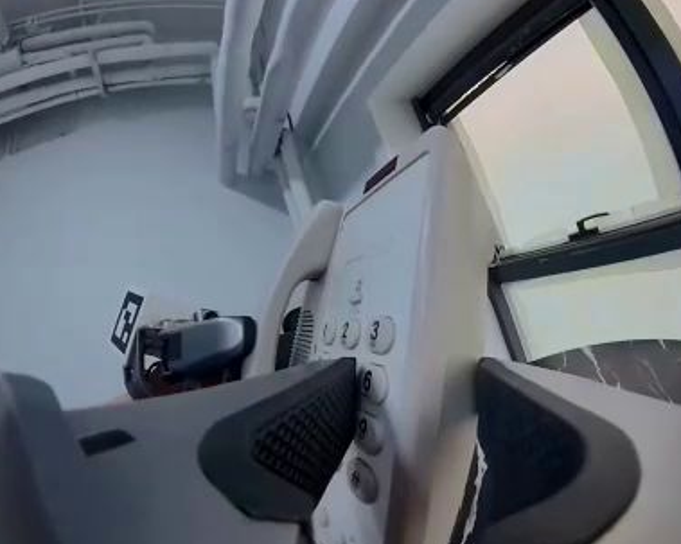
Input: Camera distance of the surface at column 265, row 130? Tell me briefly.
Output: 137.3 centimetres from the camera.
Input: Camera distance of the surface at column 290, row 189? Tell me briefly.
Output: 161.4 centimetres from the camera.
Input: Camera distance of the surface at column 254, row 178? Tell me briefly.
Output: 193.0 centimetres from the camera.
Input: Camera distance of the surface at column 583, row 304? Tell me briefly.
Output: 77.9 centimetres from the camera.
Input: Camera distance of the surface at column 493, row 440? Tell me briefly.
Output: 7.7 centimetres from the camera.
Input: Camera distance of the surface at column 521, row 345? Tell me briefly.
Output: 108.8 centimetres from the camera.
